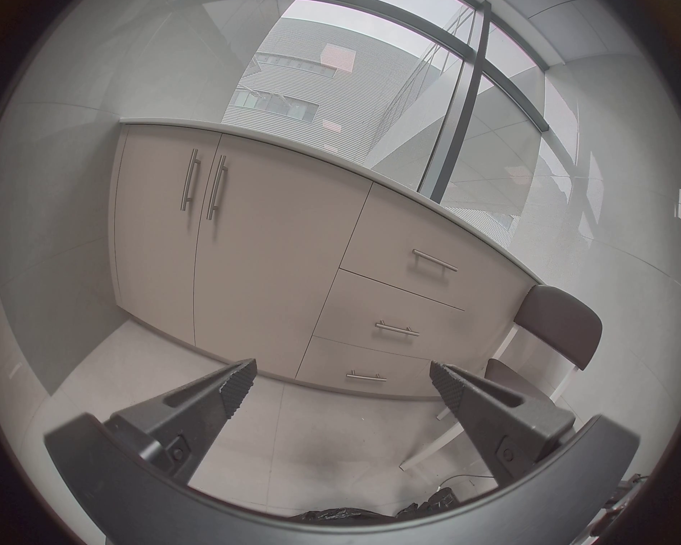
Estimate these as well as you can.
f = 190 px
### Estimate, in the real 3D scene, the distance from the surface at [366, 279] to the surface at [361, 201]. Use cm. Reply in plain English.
The surface at [361, 201] lies at a distance from the surface at [366, 279] of about 19.4 cm.

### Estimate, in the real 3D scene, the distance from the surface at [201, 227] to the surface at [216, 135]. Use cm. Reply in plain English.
The surface at [216, 135] lies at a distance from the surface at [201, 227] of about 22.4 cm.

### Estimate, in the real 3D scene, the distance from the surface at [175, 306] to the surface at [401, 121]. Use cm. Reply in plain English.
The surface at [401, 121] lies at a distance from the surface at [175, 306] of about 133.1 cm.

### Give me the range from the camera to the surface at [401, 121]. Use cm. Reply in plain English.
From the lens, the surface at [401, 121] is about 83.0 cm away.

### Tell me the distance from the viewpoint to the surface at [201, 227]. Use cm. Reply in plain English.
The surface at [201, 227] lies at roughly 39.3 cm from the camera.

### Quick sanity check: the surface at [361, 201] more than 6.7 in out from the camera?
Yep

